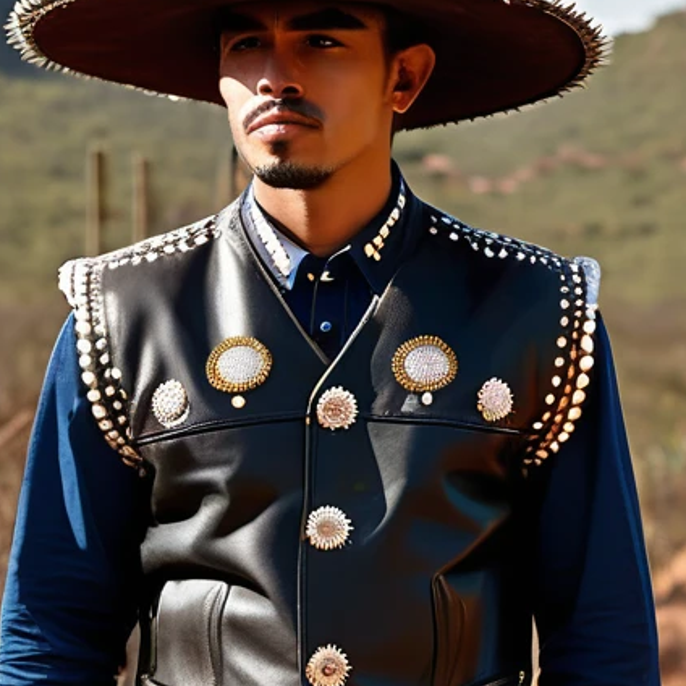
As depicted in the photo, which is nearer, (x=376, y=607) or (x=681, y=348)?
(x=376, y=607)

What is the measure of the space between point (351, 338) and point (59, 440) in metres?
0.44

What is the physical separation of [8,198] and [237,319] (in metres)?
35.3

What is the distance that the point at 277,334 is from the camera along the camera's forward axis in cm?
228

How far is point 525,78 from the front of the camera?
2676 millimetres

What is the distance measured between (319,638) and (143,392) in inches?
16.7

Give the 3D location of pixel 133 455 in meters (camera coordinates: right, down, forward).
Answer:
(-0.29, 0.16, 2.29)

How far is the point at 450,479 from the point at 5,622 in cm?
66

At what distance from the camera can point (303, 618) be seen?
2.13 meters

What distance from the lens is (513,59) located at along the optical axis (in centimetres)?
262

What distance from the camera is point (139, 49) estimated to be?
8.69ft

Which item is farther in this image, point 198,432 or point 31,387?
point 31,387

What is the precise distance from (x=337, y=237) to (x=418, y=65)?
0.96 feet

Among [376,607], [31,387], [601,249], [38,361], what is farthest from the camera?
[601,249]

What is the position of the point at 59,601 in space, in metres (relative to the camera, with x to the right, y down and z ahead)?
(-0.40, 0.36, 2.28)

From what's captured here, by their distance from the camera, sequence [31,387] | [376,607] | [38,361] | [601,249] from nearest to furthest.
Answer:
[376,607] → [31,387] → [38,361] → [601,249]

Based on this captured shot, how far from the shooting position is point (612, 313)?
32936mm

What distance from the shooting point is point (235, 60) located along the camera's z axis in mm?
2310

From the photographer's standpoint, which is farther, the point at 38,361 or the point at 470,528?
the point at 38,361

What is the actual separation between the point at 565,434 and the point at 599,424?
56 mm

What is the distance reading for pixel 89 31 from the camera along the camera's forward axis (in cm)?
258

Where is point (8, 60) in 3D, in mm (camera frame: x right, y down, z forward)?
(-8989, -7583, 44726)

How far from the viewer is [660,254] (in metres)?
36.5
